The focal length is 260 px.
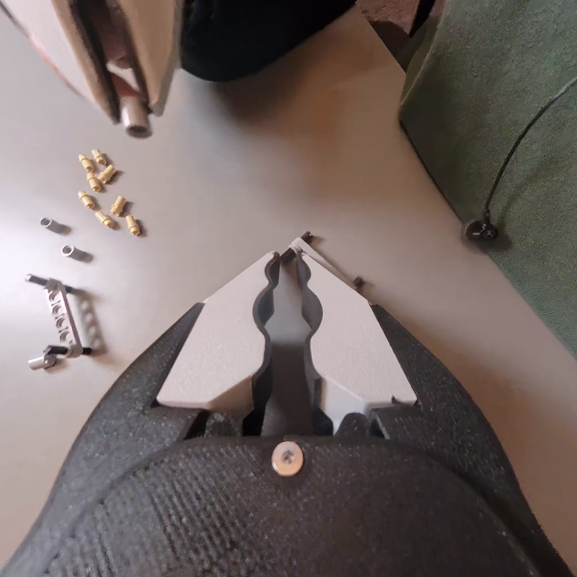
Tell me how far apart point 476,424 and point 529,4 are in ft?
0.544

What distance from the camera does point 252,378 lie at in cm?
7.0

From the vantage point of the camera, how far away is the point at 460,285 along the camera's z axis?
15.0cm

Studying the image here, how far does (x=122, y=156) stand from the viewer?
178 mm

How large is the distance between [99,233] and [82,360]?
77 mm

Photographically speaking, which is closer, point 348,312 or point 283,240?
point 348,312

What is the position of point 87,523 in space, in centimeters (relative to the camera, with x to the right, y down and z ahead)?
(-3.2, 3.8, 4.3)

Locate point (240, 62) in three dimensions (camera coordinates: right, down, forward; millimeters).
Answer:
(-35, -167, 186)

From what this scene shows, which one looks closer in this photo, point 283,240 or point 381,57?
point 283,240

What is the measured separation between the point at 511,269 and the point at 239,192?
167 millimetres

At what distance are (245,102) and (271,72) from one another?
3.6cm

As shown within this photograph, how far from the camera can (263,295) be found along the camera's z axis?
0.100 metres

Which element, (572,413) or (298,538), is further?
(572,413)

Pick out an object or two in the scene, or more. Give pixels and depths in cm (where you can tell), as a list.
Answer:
- small grey sleeve (134, 120): 7.1 cm
- grey beam (327, 261)

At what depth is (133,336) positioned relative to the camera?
0.147 metres

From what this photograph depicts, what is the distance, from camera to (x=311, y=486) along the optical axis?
4.8 centimetres

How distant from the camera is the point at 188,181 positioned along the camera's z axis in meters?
0.172

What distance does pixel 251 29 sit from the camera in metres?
0.181
